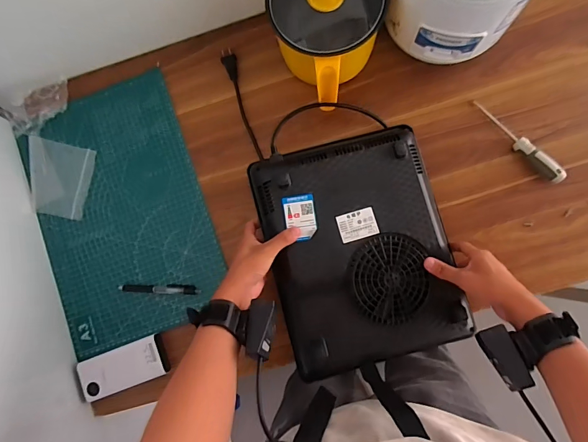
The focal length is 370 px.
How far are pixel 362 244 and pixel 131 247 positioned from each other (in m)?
0.405

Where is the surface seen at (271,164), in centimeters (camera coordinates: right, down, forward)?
(-3.5, -8.6, 57.2)

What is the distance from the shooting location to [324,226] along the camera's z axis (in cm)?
54.6

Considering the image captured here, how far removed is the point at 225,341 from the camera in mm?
435

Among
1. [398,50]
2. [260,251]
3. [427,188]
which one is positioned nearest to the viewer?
[260,251]

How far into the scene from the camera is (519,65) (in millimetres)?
620

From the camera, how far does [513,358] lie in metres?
0.422

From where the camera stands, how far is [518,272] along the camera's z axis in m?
0.611

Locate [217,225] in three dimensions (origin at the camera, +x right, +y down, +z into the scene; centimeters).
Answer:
(-13.3, 0.8, 64.7)

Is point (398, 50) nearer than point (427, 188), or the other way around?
point (427, 188)

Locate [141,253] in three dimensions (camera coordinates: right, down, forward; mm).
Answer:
(-270, 57, 658)

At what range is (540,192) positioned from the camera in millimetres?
594

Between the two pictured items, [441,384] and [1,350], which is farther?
[441,384]

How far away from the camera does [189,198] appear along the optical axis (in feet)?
2.145

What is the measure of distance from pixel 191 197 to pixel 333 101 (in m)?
0.292

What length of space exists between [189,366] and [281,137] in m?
0.403

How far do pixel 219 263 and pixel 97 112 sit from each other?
14.16 inches

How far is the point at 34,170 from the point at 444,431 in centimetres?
78.0

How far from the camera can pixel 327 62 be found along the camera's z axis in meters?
0.528

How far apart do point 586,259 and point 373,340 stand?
37.4 cm

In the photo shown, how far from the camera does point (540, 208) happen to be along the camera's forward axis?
59.2cm

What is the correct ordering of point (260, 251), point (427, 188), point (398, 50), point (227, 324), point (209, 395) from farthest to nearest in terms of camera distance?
point (398, 50)
point (427, 188)
point (260, 251)
point (227, 324)
point (209, 395)

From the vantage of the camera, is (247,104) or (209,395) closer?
(209,395)
